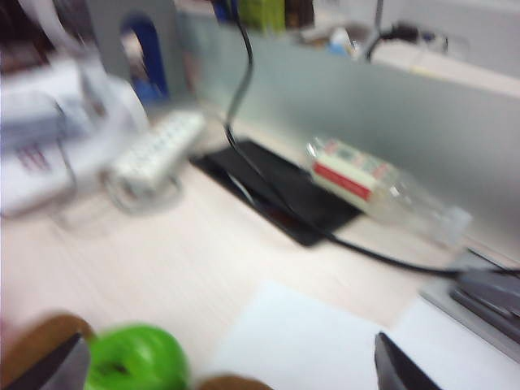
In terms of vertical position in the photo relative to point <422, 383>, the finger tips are further up.
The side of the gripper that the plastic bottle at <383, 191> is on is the right.
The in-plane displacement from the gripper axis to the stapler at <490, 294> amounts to 200 mm to the right and 160 mm down.
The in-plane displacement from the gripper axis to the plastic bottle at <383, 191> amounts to 136 mm to the right and 133 mm down.
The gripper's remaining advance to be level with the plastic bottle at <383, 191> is 296 mm.
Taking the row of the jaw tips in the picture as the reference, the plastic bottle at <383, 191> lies above it.
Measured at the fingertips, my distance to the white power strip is 413 mm.
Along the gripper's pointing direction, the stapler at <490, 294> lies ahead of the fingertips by 170 mm.
